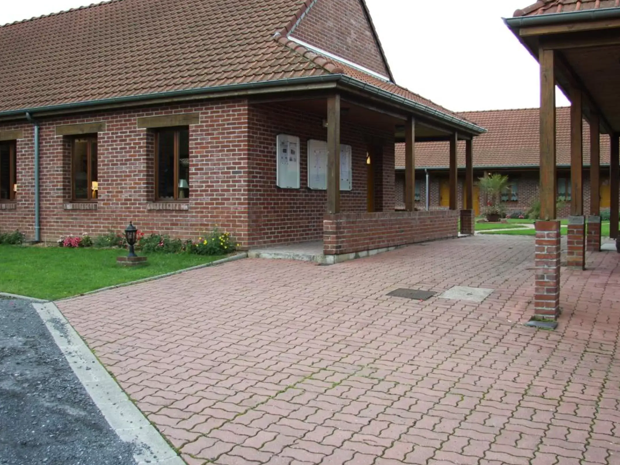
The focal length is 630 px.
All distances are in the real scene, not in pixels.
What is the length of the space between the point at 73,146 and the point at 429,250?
852 centimetres

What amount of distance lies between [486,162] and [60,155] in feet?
73.8

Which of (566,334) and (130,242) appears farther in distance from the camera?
(130,242)

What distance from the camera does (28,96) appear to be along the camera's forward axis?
15258 millimetres

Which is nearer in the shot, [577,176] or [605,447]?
[605,447]

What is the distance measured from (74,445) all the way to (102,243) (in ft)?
33.8

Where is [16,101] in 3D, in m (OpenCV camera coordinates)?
(-7.17, -3.20, 15.31)

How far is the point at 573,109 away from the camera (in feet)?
34.1

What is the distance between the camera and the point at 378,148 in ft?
57.8

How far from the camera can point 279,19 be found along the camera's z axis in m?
13.4

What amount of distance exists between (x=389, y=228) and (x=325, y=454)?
9.66m

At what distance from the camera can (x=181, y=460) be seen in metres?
3.69

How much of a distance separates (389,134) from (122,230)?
311 inches

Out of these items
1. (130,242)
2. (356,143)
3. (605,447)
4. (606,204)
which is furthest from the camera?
(606,204)

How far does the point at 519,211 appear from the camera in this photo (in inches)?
1236

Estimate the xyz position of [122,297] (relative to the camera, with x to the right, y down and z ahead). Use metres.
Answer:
(-2.52, 0.87, 8.49)

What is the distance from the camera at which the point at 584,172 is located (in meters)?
28.6

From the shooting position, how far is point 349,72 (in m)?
12.2

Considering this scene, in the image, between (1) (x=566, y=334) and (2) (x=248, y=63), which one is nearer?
(1) (x=566, y=334)

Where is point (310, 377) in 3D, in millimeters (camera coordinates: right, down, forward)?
(5, 1189, 5166)

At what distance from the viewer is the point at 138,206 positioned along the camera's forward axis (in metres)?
13.4

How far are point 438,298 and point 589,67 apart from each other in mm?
4008

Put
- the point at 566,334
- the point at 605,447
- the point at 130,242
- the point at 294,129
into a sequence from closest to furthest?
the point at 605,447 → the point at 566,334 → the point at 130,242 → the point at 294,129
